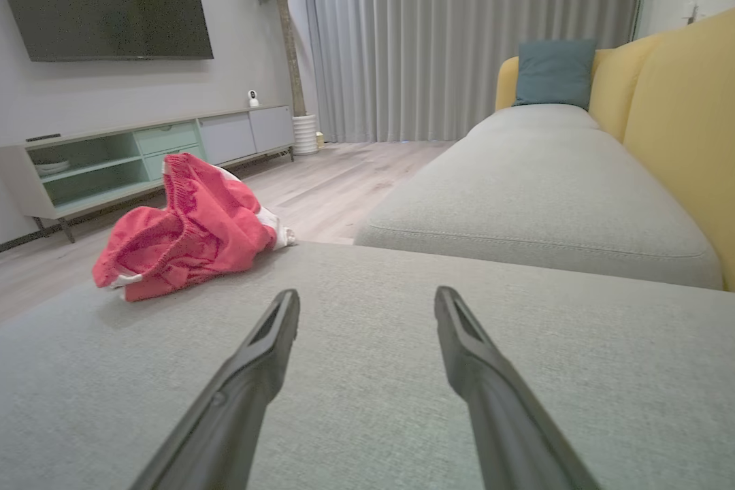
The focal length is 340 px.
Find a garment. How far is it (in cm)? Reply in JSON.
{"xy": [181, 243], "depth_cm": 34.4}
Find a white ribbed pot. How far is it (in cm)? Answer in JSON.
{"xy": [305, 121], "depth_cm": 328.5}
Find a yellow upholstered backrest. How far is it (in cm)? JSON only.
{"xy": [710, 133], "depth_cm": 55.0}
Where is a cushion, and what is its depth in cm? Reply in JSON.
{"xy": [556, 62], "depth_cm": 210.7}
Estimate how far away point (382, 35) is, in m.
3.338
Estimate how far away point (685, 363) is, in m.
0.204
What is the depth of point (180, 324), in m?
0.305
